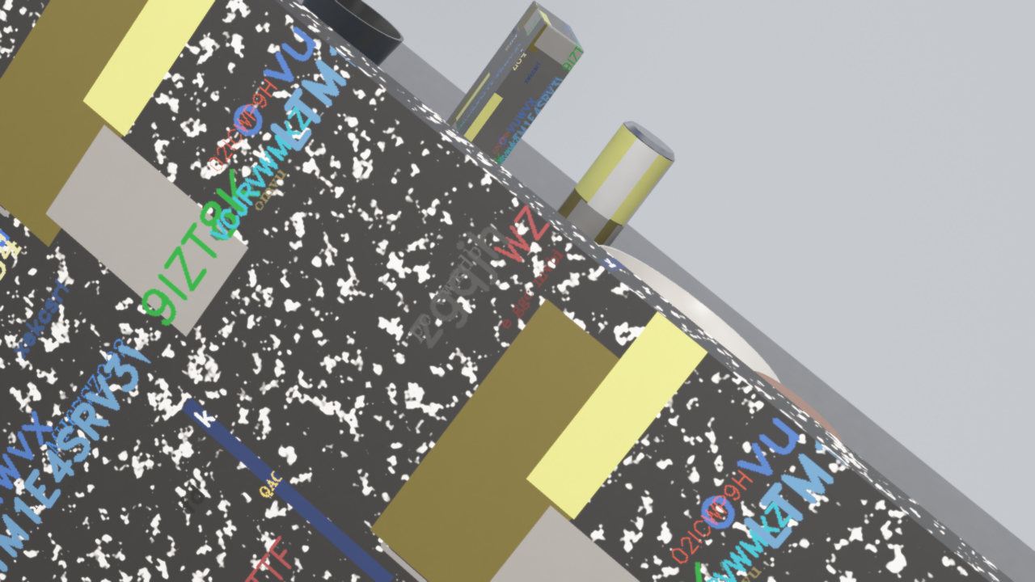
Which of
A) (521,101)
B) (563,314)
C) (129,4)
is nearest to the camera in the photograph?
(563,314)

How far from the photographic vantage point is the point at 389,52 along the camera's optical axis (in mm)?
1299

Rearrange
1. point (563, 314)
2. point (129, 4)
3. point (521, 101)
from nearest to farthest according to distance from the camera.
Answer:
point (563, 314) < point (129, 4) < point (521, 101)

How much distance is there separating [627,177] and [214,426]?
0.906 meters

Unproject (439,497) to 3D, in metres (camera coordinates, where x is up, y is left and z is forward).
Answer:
(-0.055, 0.021, 0.436)

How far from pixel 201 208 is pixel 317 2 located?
849mm

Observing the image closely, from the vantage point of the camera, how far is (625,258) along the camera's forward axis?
134.8 cm

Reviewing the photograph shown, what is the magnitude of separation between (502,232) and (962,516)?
494.1 centimetres

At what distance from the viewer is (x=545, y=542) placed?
1.407ft

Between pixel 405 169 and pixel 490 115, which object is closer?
pixel 405 169

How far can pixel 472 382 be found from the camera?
0.431 m

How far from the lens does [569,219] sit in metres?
1.350

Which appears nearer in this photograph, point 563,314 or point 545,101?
point 563,314

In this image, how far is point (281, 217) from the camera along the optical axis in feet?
1.455

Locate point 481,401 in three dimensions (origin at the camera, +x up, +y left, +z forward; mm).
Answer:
(-29, 9, 431)

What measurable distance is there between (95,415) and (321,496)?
0.072 m

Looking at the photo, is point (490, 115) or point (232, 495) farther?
point (490, 115)

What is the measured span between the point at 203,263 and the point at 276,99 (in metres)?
0.050

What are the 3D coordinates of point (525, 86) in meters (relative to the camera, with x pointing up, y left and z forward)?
(0.145, -0.006, 1.151)

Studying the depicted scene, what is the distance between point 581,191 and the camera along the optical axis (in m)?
1.349

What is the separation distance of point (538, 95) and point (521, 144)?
4.564 metres

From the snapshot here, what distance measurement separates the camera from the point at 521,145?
18.634ft

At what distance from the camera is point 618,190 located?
133.6cm
